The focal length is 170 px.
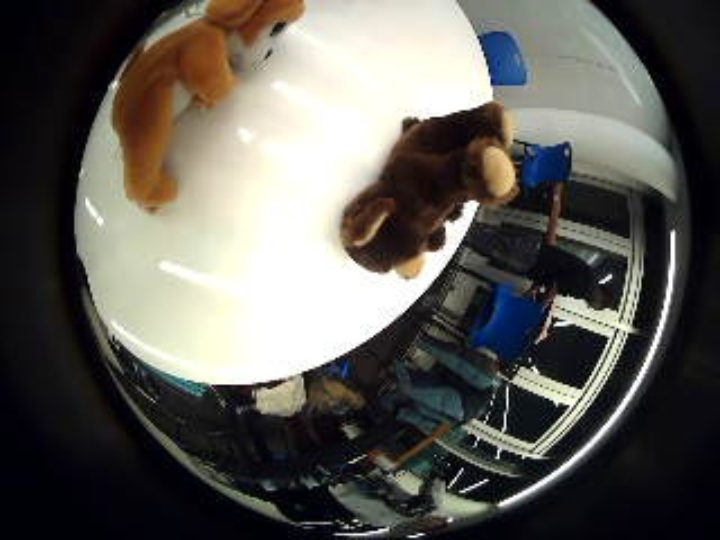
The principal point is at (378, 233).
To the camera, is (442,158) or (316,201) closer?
(442,158)

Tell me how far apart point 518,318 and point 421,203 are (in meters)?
1.23

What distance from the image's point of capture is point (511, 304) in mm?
903

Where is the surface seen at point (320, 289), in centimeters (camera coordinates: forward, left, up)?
(18.3, 6.8, -6.8)

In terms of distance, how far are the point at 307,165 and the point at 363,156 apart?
0.209ft

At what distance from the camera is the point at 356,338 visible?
23.8cm

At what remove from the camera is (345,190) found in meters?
0.18

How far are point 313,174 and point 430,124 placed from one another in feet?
0.43

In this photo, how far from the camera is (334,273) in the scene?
0.623ft

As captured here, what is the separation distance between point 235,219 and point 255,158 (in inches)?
2.15

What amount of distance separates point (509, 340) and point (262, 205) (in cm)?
134.7

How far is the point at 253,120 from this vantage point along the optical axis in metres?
0.10

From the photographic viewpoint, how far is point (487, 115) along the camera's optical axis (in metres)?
0.11

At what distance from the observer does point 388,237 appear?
0.14 meters

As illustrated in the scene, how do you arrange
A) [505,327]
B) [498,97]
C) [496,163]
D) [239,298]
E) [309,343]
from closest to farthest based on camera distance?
[496,163] → [239,298] → [309,343] → [505,327] → [498,97]

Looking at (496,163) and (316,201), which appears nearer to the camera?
(496,163)

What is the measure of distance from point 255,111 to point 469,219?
0.43 meters

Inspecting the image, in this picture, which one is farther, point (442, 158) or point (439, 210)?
point (439, 210)

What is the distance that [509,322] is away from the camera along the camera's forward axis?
0.84 m

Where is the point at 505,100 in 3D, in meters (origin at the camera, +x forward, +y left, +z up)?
(1.291, -1.397, 1.452)

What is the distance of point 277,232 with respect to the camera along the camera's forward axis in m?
0.14

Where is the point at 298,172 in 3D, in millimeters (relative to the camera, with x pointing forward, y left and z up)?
(142, 75, 53)

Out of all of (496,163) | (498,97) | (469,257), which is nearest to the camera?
(496,163)
